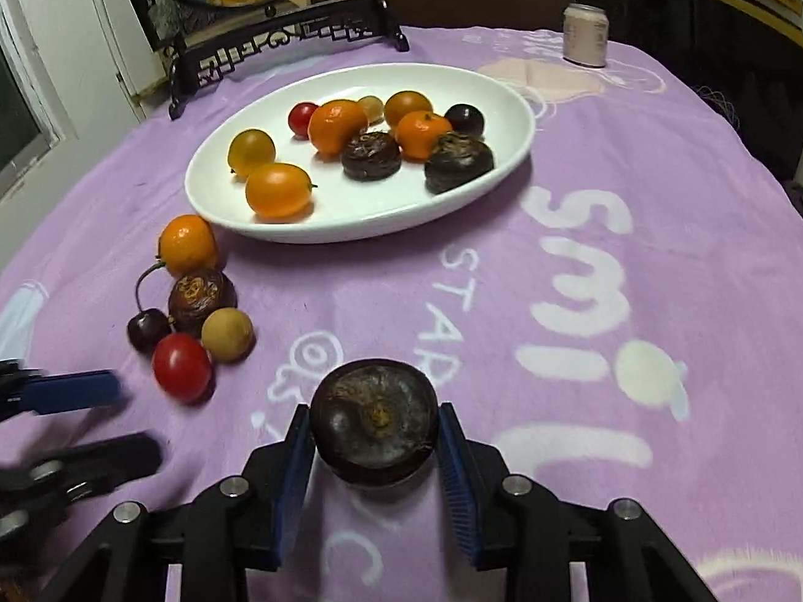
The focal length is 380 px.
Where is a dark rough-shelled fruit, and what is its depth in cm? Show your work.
Pixel: (374, 410)
Edge pixels: (374, 359), (374, 486)
Apparent size = 486 − 359 = 127 px
True size ≈ 3.9 cm
Distance from the camera = focal length × true size ÷ apparent size = 380 × 3.9 ÷ 127 = 11.7 cm
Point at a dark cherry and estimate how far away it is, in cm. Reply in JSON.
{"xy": [466, 118], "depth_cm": 23.0}
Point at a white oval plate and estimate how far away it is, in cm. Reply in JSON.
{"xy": [511, 132], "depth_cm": 22.5}
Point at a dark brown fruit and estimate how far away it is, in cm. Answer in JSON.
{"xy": [459, 157], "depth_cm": 19.1}
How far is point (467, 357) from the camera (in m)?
0.156
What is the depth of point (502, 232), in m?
0.198
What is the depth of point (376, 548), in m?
0.116
